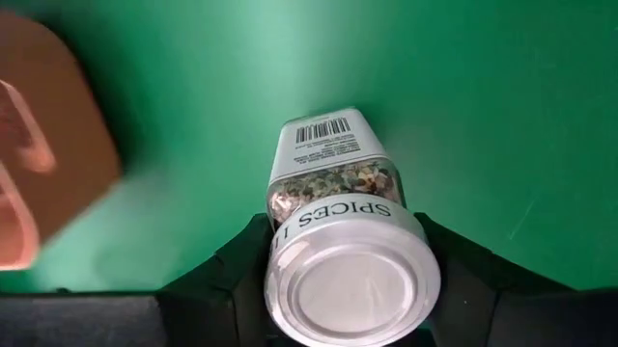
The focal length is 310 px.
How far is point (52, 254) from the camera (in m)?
0.294
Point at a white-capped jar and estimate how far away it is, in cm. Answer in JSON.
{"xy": [352, 288], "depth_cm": 7.5}
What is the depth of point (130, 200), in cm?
24.3
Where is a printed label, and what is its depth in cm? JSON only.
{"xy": [326, 140], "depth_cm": 12.2}
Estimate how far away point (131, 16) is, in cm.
17.9
